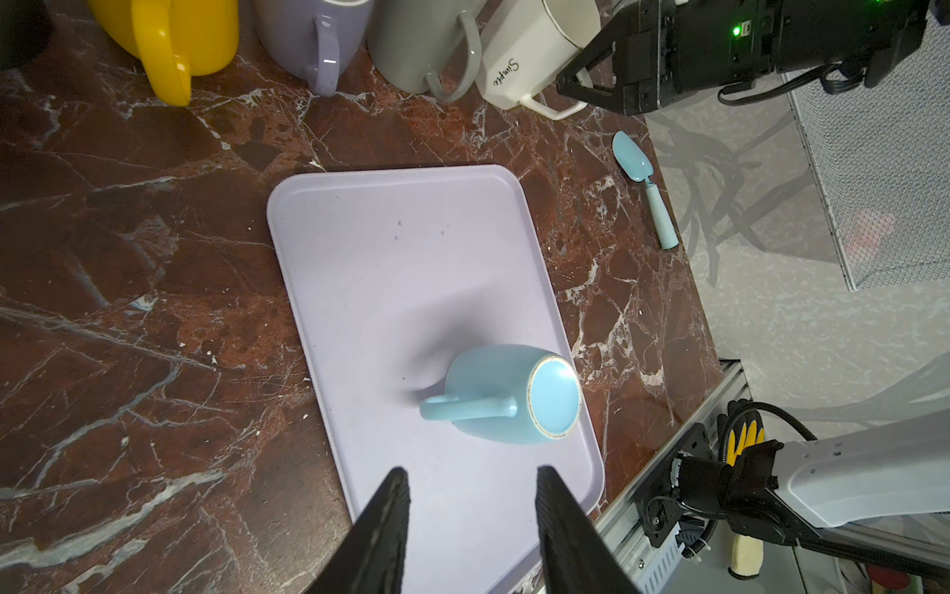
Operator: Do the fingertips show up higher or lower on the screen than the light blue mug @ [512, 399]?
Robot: In the frame, the fingertips appear lower than the light blue mug @ [512, 399].
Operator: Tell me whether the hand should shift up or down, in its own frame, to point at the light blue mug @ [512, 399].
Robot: In gripper coordinates, the vertical direction toward the light blue mug @ [512, 399] is down.
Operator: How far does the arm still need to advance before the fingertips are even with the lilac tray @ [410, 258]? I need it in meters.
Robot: 0.24 meters more.
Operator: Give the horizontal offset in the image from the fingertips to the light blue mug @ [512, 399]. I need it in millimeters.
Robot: Roughly 31 millimeters right for the light blue mug @ [512, 399].
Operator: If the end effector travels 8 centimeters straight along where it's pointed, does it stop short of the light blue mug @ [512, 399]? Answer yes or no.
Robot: yes
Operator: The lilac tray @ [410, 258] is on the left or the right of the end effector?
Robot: Left, I think.
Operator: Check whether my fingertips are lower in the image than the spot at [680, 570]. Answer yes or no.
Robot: No.
